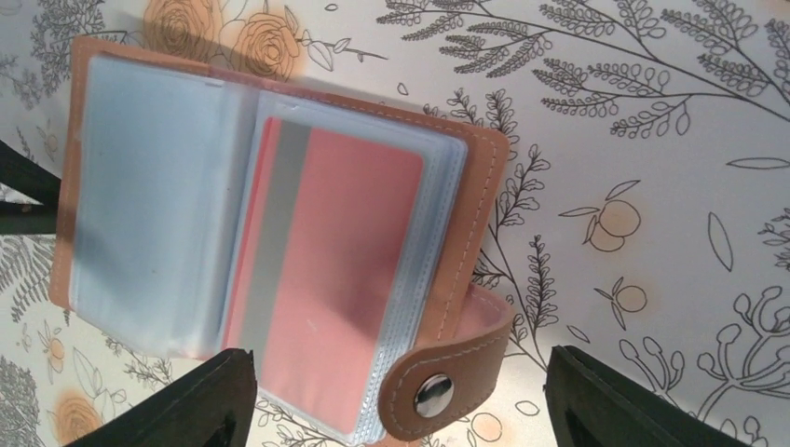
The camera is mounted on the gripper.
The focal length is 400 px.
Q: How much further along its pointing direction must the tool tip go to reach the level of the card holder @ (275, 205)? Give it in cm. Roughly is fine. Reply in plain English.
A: Approximately 4 centimeters.
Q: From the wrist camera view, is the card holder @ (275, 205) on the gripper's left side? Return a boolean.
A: true
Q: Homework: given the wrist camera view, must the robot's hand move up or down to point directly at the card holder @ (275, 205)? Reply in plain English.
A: Direction: up.
